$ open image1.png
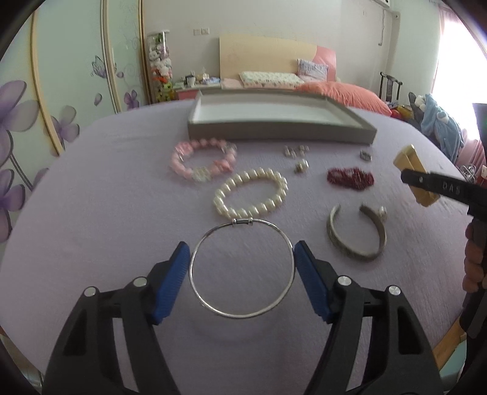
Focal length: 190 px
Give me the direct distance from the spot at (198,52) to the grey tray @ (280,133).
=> 2144 millimeters
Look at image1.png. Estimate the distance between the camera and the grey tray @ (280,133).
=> 259 millimeters
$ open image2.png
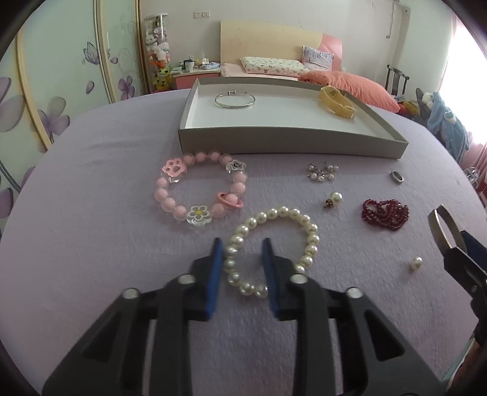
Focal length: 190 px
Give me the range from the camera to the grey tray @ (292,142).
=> 187 millimeters
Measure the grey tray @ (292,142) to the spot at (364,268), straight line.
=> 141 millimeters
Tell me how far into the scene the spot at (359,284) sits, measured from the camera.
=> 111 millimeters
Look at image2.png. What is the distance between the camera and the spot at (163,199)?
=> 145 millimeters
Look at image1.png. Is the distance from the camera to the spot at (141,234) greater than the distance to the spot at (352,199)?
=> nope
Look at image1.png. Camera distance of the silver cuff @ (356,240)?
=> 149 millimeters
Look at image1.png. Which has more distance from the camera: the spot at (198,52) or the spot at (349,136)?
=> the spot at (198,52)
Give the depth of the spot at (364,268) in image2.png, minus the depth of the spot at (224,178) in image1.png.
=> -85 millimeters
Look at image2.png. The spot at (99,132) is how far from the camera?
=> 238 millimeters
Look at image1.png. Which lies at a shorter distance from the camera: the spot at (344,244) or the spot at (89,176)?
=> the spot at (344,244)
